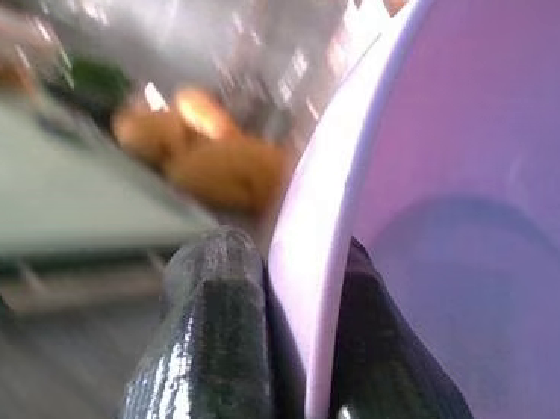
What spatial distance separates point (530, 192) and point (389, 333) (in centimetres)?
9.5

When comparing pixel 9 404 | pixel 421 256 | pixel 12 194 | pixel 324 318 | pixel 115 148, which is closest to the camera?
pixel 324 318

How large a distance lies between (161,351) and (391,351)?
0.023 meters

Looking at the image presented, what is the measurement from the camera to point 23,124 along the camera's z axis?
1.601 ft

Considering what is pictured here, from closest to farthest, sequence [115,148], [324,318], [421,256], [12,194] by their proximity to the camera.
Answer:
[324,318]
[421,256]
[12,194]
[115,148]

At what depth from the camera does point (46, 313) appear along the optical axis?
11.22 inches

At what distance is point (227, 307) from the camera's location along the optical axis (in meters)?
0.066

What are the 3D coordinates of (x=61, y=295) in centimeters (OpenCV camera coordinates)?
(-10.7, 4.2, 28.9)

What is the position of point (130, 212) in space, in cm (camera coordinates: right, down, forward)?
(-10.2, 0.2, 40.9)

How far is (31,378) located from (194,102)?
0.438 metres

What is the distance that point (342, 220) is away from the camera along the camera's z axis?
6.3cm

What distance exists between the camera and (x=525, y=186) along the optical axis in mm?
145

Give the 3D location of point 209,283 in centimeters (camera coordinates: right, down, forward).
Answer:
(-0.8, 0.9, 7.0)

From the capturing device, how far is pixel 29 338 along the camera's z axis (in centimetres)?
27.5

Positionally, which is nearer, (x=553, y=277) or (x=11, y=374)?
(x=553, y=277)

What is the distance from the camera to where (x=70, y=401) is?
0.817 ft

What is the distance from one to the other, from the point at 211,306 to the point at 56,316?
0.252 m

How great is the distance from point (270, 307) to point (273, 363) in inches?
0.42

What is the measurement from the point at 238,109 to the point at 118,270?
1.255 ft

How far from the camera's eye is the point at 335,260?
6.2 cm

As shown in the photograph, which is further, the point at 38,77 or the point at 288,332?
the point at 38,77

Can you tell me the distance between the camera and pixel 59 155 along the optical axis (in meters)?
0.455

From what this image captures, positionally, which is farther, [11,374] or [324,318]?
[11,374]
